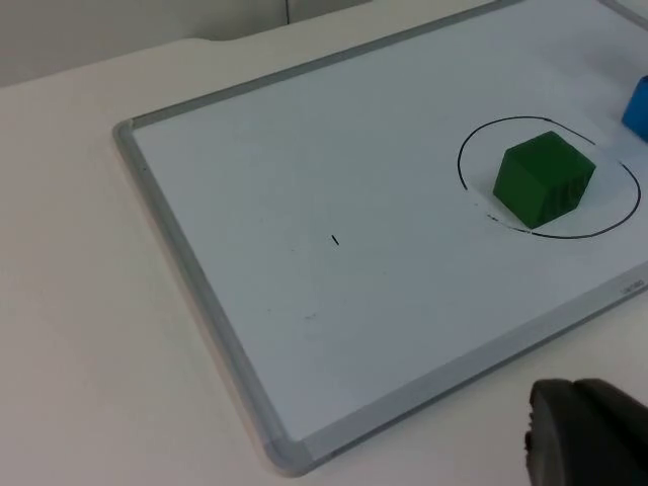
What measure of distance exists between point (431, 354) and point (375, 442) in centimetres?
7.6

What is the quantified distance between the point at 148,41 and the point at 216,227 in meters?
0.313

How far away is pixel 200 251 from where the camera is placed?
0.505 m

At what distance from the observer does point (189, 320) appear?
463 mm

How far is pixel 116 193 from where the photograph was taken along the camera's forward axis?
0.555 metres

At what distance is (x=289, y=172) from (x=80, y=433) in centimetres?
27.6

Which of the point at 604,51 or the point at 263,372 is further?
the point at 604,51

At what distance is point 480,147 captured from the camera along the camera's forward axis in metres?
0.577

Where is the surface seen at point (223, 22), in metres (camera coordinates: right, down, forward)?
(-0.124, -0.275, 0.742)

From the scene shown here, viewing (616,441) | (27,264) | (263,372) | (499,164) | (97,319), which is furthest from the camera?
(499,164)

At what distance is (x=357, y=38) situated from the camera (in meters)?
0.714

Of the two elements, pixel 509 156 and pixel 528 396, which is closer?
pixel 528 396

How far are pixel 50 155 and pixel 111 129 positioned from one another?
0.063 meters

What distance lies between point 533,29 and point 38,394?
24.29 inches

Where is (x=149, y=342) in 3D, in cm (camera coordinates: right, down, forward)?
(-12.9, 6.4, 45.1)

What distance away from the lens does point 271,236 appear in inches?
20.20

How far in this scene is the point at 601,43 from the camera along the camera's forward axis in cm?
68.3

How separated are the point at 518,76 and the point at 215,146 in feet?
1.050

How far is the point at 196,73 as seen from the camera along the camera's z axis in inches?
26.66

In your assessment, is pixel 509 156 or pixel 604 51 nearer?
pixel 509 156

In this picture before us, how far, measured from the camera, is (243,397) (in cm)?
42.0

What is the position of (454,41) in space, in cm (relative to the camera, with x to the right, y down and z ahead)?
(14.0, -23.6, 69.3)

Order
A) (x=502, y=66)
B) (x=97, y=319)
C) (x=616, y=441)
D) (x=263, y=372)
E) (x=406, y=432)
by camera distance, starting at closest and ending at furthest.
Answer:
1. (x=616, y=441)
2. (x=406, y=432)
3. (x=263, y=372)
4. (x=97, y=319)
5. (x=502, y=66)
